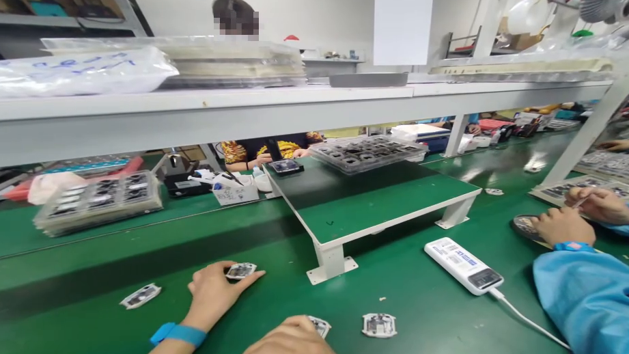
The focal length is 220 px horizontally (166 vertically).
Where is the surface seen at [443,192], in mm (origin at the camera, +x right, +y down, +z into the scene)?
(288, 45, 439)

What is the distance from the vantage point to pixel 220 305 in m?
0.359

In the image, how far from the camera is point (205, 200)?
81.5cm

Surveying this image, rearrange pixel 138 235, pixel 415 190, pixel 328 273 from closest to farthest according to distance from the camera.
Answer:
1. pixel 328 273
2. pixel 415 190
3. pixel 138 235

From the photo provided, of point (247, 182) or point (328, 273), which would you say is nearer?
point (328, 273)

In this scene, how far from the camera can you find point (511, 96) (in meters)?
0.358

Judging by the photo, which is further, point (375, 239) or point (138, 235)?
point (138, 235)

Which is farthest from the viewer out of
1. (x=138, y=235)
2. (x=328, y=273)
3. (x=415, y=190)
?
(x=138, y=235)

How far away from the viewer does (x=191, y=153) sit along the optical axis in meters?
3.130

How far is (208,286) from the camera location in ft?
1.256

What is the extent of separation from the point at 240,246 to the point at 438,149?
1.039 metres

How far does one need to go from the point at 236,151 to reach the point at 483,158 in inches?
54.79

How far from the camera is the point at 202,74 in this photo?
0.365m

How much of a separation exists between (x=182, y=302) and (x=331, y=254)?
1.031 feet

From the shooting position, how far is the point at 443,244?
0.409 metres

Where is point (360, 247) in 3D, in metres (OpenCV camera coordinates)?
(0.101, 0.210, 0.459)

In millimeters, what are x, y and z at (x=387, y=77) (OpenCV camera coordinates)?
(104, -184, 309)

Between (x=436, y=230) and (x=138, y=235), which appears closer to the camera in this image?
(x=436, y=230)

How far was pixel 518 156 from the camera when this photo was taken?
1380 millimetres

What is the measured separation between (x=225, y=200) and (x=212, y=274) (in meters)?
0.370

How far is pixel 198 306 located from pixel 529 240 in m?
0.721

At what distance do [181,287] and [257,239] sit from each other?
0.180 meters

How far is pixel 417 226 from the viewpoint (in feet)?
1.632
